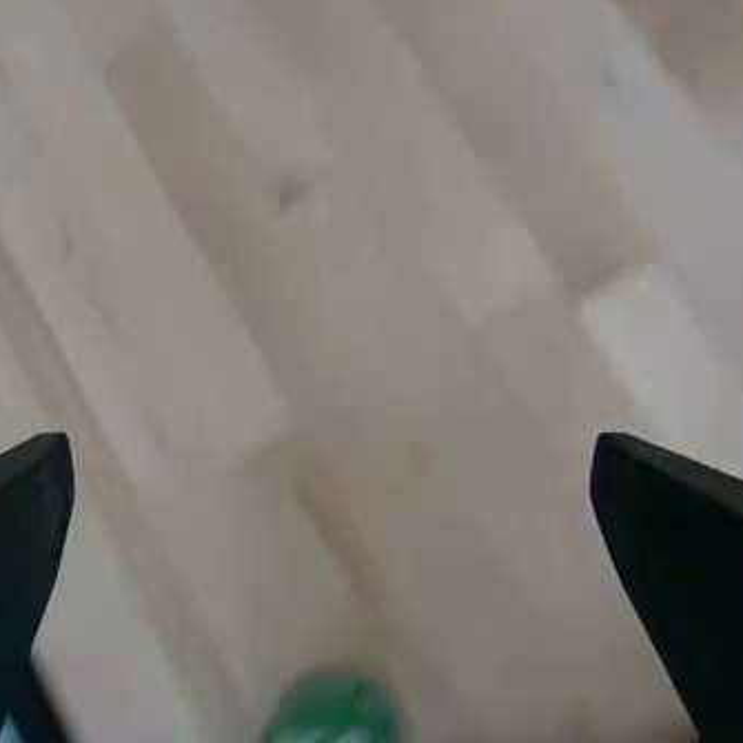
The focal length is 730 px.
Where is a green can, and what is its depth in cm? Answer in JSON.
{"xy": [324, 708], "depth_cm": 32.4}
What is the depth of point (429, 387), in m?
0.353
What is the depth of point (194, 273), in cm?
38.6
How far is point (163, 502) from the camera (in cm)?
38.0
